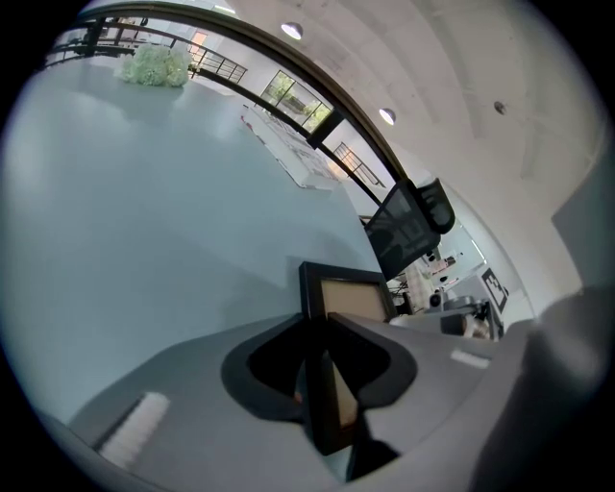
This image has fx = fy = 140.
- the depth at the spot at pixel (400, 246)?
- about 76.2 cm
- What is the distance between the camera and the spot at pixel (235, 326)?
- about 7.3 cm
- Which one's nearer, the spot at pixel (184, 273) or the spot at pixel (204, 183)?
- the spot at pixel (184, 273)
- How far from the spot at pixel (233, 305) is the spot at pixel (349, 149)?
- about 620.1 cm
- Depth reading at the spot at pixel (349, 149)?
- about 486.4 cm
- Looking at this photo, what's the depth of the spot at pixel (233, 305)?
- about 8.0 cm
